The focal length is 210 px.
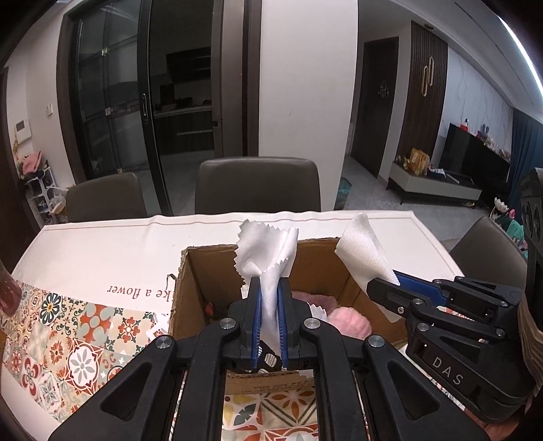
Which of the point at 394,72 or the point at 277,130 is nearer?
the point at 277,130

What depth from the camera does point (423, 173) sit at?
1.882 meters

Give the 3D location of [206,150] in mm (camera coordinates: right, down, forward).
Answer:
(-996, -1266, 3028)

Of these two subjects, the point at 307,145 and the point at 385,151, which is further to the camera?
the point at 385,151

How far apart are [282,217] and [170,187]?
2.029m

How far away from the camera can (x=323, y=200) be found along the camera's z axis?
1539 millimetres

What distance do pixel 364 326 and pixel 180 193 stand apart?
7.085ft

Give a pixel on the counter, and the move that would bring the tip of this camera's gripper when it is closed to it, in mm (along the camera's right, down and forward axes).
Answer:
(102, 244), offset (-455, 3, 305)

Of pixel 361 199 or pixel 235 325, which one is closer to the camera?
pixel 235 325

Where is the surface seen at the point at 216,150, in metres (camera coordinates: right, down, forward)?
(-0.404, -0.619, 1.490)

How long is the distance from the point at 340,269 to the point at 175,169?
111.05 inches

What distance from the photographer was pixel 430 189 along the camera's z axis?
6.333 feet

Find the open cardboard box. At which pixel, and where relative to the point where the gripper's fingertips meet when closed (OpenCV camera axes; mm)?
(190, 271), offset (-93, 14, 103)

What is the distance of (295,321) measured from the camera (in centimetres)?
8.1

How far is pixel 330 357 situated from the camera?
59mm

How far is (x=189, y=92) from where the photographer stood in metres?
2.691

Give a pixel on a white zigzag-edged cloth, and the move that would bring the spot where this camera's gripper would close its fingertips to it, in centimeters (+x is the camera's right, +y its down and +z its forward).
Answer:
(266,253), offset (-0.1, -2.2, -0.8)

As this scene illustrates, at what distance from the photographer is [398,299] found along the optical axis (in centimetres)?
11.2

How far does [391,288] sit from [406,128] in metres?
2.611

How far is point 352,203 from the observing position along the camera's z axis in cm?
205.1
